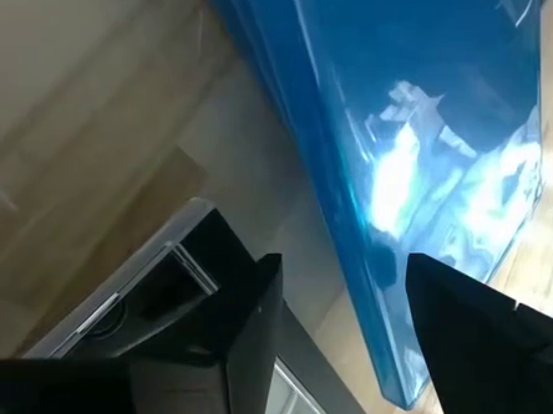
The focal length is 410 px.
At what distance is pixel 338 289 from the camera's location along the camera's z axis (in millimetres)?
152

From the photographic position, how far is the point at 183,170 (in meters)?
0.103

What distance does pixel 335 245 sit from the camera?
101mm

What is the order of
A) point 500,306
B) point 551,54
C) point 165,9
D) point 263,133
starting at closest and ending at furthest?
point 500,306 < point 165,9 < point 263,133 < point 551,54

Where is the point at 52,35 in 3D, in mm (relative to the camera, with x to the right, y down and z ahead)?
(-42, -33, 81)

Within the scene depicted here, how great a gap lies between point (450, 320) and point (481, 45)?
9.5 centimetres

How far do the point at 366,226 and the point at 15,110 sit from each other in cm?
7.6

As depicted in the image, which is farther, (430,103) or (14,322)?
(430,103)

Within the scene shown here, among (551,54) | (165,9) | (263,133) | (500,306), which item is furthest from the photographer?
(551,54)

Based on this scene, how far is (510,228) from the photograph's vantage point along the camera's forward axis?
0.159 m

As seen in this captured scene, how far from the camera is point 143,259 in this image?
0.316 feet

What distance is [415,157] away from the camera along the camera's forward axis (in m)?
0.110

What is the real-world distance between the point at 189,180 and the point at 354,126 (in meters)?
0.043

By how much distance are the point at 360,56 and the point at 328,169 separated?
28 mm

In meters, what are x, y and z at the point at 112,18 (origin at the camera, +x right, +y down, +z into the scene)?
(-0.034, -0.039, 0.087)

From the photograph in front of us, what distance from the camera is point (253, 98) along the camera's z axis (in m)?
0.113

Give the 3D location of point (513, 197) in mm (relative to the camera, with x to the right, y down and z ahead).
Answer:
(98, -4, 158)

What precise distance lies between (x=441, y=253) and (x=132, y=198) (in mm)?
91

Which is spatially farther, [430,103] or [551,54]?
[551,54]

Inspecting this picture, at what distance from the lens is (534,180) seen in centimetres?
17.3

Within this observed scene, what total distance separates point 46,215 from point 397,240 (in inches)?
3.23

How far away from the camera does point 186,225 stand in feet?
0.332

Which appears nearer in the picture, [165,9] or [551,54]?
[165,9]
